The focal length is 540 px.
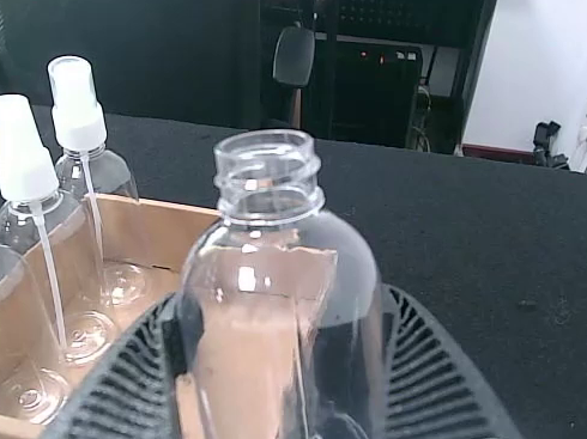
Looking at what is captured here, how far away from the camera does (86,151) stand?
0.869 feet

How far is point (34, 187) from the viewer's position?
235mm

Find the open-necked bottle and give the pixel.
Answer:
(271, 184)

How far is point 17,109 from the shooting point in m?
0.223

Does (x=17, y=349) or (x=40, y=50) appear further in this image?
(x=40, y=50)

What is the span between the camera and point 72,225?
0.843 ft

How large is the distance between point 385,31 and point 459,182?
4.389 ft

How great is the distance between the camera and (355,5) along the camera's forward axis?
1.601 metres

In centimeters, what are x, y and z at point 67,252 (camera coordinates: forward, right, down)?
(26.6, -10.8, 1.6)

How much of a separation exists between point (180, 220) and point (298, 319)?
0.229m

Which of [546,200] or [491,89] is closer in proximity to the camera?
[546,200]

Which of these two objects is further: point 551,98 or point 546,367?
point 551,98

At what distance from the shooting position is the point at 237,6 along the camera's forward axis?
2.373 ft

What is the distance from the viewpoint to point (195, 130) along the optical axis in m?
0.504

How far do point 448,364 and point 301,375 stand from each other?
3.0 cm

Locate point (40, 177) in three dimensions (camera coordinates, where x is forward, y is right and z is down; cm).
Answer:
(23.4, -10.7, -1.8)

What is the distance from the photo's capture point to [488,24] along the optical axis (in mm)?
1549

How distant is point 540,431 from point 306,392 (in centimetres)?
20.3
